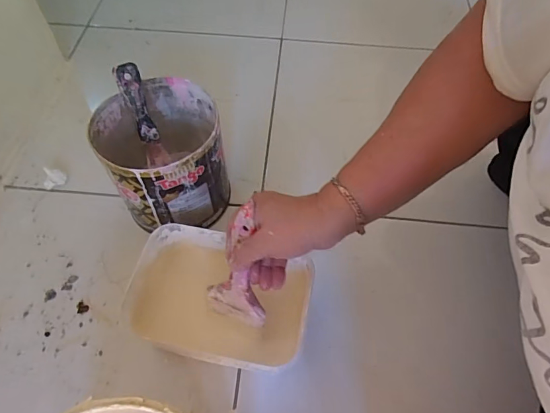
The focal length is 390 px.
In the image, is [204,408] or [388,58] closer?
[204,408]

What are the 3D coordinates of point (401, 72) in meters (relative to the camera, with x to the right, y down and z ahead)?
(0.233, -0.246, 0.723)

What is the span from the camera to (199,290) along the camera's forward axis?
47.6 centimetres

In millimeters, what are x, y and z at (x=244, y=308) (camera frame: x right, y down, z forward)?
(-34, 111, 430)

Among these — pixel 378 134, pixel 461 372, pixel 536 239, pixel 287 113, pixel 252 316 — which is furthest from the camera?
pixel 287 113

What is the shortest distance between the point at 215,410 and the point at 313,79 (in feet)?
1.83

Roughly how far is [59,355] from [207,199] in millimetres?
254

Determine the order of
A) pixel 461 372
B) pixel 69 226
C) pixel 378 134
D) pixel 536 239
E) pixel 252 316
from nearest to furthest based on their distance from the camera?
1. pixel 536 239
2. pixel 378 134
3. pixel 252 316
4. pixel 461 372
5. pixel 69 226

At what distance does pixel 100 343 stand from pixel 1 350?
4.47 inches

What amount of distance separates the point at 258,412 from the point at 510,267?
390mm

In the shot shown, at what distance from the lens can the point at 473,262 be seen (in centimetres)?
55.5

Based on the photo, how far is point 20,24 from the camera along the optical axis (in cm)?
60.4

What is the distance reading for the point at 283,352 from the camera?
0.46m

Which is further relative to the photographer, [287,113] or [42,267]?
[287,113]

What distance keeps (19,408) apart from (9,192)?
30.4 centimetres

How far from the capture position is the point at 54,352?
46.9 cm

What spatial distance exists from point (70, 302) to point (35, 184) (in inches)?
8.03

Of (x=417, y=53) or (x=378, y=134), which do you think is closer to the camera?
(x=378, y=134)

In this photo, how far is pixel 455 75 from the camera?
0.31 m

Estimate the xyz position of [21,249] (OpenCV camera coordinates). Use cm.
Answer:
(-34.5, 5.9, 53.4)

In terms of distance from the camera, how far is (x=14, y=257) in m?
0.53

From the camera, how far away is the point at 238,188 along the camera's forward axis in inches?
23.38

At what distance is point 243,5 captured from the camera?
119.2cm
